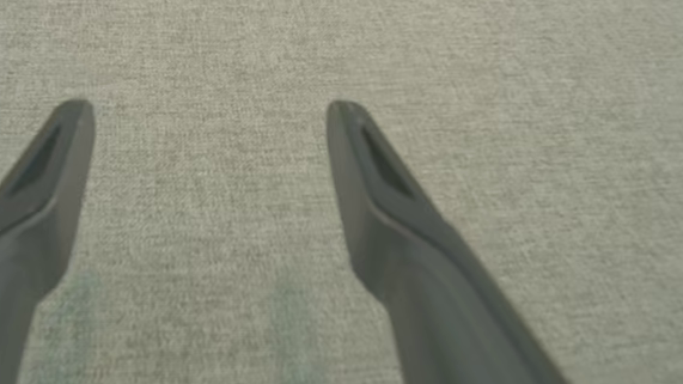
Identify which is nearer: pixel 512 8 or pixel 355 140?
pixel 355 140

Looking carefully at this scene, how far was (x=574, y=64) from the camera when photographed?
0.213 m

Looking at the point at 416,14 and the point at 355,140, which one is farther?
the point at 416,14

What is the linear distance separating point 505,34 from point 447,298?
0.155 m

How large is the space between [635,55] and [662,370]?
113 millimetres

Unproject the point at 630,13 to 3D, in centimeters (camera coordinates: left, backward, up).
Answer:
(-10.7, -24.2, 6.8)

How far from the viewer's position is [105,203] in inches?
5.39

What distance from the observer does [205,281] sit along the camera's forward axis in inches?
5.32

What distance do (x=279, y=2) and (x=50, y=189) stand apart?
13.5 cm

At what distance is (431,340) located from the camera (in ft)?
0.262

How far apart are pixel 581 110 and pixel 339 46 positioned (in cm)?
7.6

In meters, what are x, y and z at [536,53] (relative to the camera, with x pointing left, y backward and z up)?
(-0.064, -0.212, 0.047)

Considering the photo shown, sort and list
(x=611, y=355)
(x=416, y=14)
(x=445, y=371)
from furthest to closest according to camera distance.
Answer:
(x=416, y=14)
(x=611, y=355)
(x=445, y=371)

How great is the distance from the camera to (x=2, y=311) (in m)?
0.069

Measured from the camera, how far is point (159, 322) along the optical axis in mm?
128

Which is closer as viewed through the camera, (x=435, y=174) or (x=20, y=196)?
(x=20, y=196)

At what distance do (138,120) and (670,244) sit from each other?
144 millimetres

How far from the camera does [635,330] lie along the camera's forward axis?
16.2cm

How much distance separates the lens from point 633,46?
22.9 centimetres

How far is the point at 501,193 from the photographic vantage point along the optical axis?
173mm

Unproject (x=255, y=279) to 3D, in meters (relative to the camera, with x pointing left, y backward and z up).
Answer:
(0.020, -0.139, -0.020)

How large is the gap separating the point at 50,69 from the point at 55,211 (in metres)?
0.093

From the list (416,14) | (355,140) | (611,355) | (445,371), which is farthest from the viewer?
(416,14)
